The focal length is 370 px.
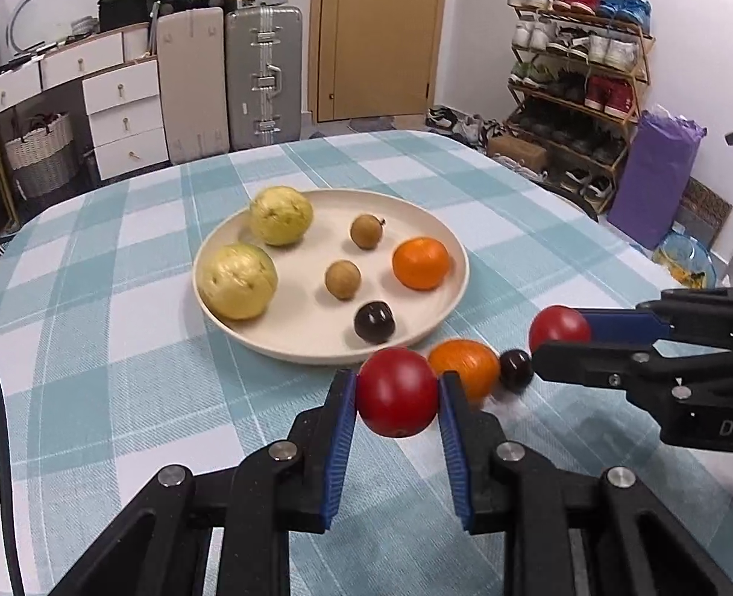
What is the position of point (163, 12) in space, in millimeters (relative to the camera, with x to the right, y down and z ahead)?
(-960, -1259, 1103)

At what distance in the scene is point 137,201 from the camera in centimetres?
43.7

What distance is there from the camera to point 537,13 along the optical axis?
62.54 inches

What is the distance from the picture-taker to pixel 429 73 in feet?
9.339

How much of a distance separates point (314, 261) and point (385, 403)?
0.240 meters

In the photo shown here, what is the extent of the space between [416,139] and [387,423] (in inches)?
24.31

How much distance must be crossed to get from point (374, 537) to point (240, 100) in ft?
6.089

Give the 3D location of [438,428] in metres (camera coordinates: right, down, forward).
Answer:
(0.044, 0.082, 0.218)

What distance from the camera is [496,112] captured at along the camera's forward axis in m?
2.536

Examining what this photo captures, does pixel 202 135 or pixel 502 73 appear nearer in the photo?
pixel 202 135

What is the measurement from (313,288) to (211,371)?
111 mm

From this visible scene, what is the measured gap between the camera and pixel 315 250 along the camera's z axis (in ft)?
1.150

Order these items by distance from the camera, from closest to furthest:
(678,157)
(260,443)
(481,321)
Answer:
1. (260,443)
2. (481,321)
3. (678,157)

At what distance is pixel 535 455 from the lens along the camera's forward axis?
0.234 ft

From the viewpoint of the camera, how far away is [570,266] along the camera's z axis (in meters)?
0.347

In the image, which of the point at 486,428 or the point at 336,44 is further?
the point at 336,44

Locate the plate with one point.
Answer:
[442,303]

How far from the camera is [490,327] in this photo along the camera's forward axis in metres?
0.284

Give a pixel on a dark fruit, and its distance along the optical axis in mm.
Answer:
(516, 368), 227 mm
